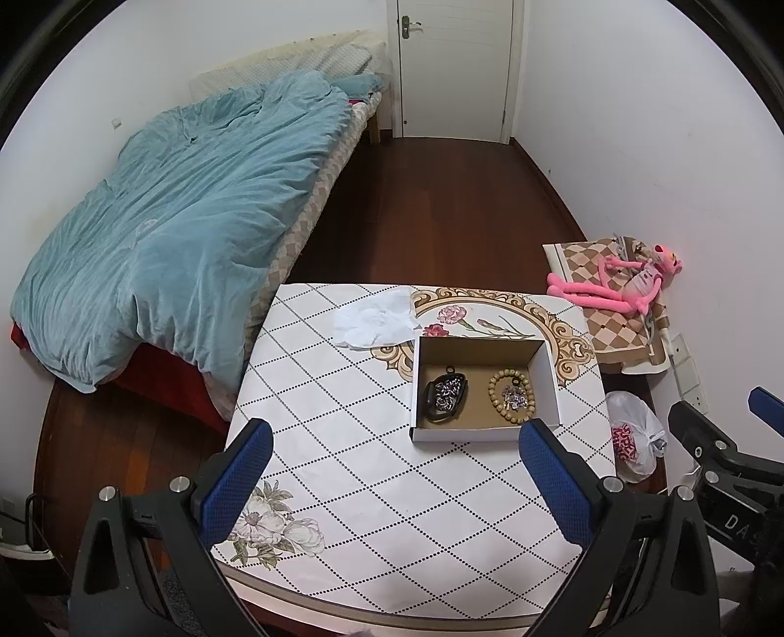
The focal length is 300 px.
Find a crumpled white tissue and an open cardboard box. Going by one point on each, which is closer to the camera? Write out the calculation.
Crumpled white tissue: pixel (375, 321), depth: about 47.1 cm
Open cardboard box: pixel (549, 378), depth: about 34.6 cm
Depths: 34.6 < 47.1
Closer: open cardboard box
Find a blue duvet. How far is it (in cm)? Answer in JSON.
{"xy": [172, 235], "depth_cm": 38.4}
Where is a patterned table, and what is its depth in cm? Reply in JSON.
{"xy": [373, 490], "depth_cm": 33.8}
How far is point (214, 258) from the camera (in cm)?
39.3
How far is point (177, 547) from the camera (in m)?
0.041
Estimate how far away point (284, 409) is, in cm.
40.1
